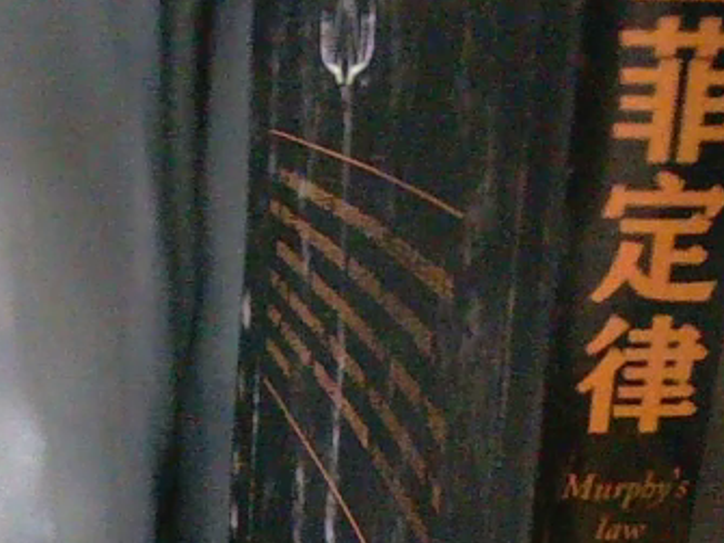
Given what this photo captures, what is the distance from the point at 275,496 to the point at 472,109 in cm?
6.5

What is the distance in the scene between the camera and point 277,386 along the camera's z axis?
11.2cm

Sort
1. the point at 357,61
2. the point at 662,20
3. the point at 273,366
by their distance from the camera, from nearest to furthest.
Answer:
the point at 662,20 → the point at 357,61 → the point at 273,366

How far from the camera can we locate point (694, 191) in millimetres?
56

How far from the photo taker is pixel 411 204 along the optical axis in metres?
0.077

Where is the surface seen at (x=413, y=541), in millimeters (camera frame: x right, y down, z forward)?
(5, 25, 75)

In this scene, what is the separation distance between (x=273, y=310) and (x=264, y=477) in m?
0.024

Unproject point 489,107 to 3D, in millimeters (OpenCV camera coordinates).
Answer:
(10, -12, 65)

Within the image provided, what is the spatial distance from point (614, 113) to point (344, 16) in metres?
0.047

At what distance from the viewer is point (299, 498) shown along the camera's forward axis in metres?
0.104

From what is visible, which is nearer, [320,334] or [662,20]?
[662,20]

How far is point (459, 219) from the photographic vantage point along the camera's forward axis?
0.227 ft

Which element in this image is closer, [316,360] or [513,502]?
[513,502]

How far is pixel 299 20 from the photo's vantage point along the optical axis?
0.109 m

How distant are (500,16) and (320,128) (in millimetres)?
39

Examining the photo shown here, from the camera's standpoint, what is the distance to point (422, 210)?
7.5 cm

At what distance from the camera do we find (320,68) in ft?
0.330

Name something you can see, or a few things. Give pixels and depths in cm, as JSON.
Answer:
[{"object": "black book", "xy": [472, 390], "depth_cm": 6.7}]
